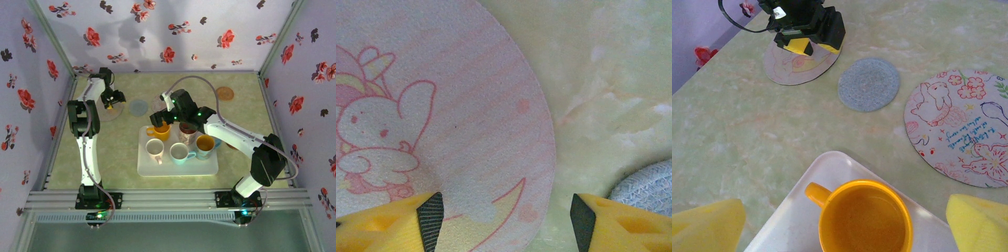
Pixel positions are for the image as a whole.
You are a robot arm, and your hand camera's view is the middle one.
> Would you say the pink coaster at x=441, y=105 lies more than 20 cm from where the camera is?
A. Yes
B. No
B. No
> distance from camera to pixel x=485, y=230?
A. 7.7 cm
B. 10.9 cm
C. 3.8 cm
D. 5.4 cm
B. 10.9 cm
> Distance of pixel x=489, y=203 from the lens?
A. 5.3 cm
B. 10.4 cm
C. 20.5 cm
B. 10.4 cm
